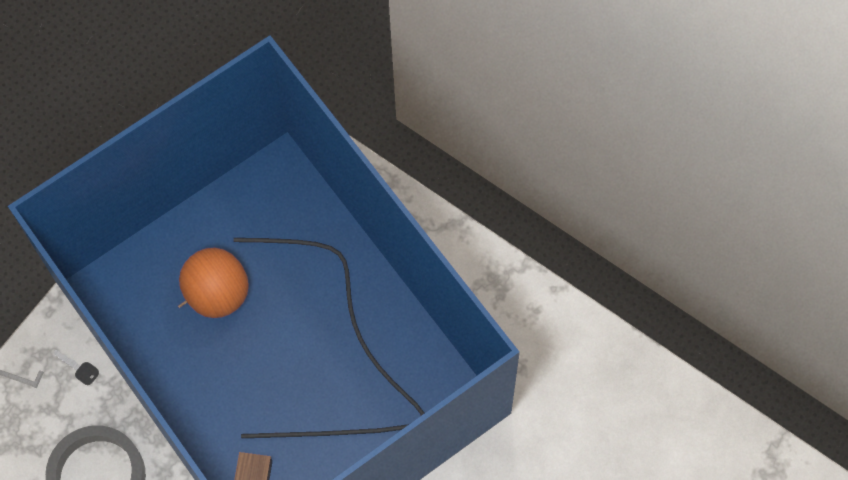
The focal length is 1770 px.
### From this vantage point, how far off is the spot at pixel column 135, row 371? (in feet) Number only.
6.0

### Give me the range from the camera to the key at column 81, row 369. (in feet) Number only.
6.0

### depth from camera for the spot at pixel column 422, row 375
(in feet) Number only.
6.0

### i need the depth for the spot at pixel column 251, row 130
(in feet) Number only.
6.1

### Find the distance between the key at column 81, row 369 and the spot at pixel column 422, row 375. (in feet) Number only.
1.2

